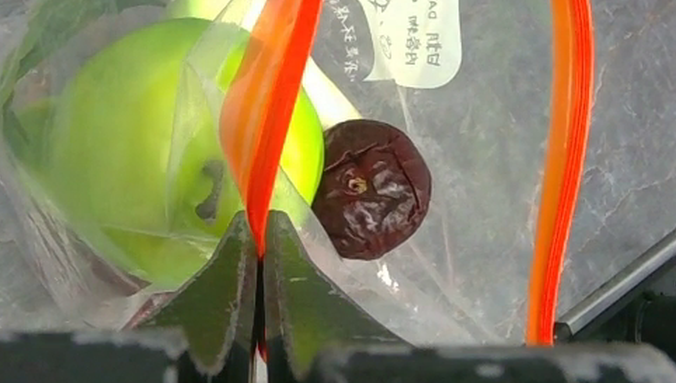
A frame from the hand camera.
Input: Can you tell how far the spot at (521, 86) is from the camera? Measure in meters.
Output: Roughly 0.474 meters.
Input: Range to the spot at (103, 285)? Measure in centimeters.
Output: Roughly 29.3 centimeters.
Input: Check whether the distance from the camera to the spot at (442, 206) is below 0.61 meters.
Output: Yes.
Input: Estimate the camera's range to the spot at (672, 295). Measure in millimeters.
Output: Roughly 500 millimeters.
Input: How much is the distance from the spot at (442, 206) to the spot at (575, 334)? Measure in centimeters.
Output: Roughly 15.2 centimeters.
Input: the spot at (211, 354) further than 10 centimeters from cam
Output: No.
